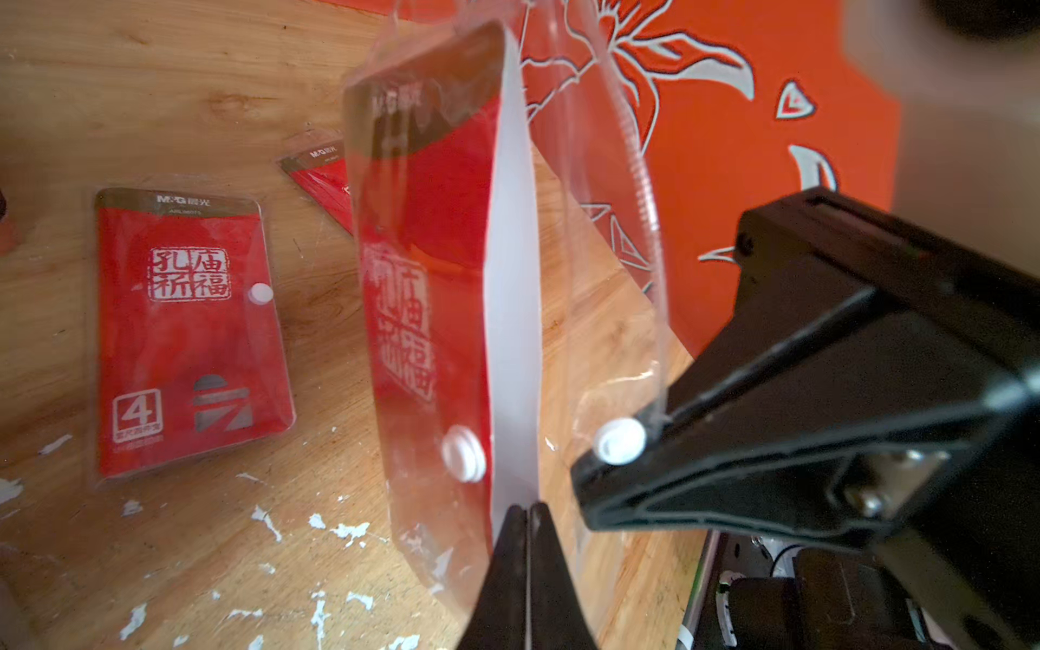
Copying the photo's arrangement of the white snap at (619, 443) and the red packet at (193, 377) onto a shelf, which side would the white snap occupy, right or left?
A) left B) right
B
For someone behind the camera facing the same way, is the red packet at (193, 377) on their right-hand side?
A) yes B) no
B
Should the photographer's focus distance for the white snap be set nearer or farther compared with that for the red packet at (193, 377)?
A) nearer B) farther
A
If the arm drove the camera straight at either of the white snap or the red packet at (193, 377) at the same speed, which would leave less time to stop before impact?
A) the white snap B) the red packet
A
